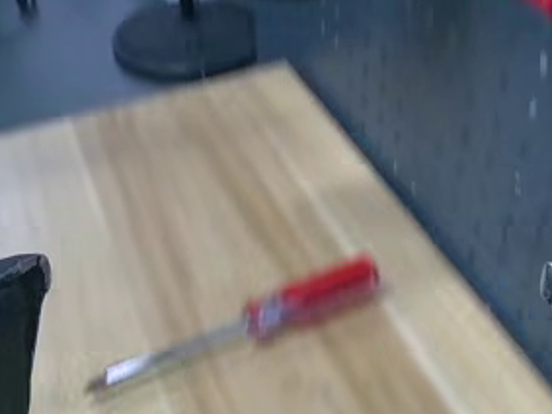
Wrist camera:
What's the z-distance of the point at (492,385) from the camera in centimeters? 41.2cm
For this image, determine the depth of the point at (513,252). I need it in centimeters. 42.9cm
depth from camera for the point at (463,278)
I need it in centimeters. 48.0cm
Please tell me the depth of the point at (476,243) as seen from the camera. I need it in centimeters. 46.0cm
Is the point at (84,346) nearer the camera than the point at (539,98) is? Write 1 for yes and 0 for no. 0
